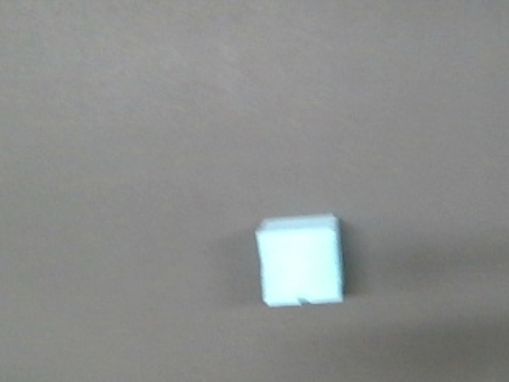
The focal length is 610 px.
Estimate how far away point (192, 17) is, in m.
0.49
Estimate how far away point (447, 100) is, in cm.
50.5
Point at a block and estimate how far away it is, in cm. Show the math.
Location: (299, 245)
Edge pixels: (260, 263), (341, 258)
Size in pixels = √((341 - 260)² + (263 - 258)²) = 81 px
Real size ≈ 6.4 cm
Depth = focal length × real size / size in pixels = 610 × 6.4 / 81 = 48.2 cm
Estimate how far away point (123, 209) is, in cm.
53.4
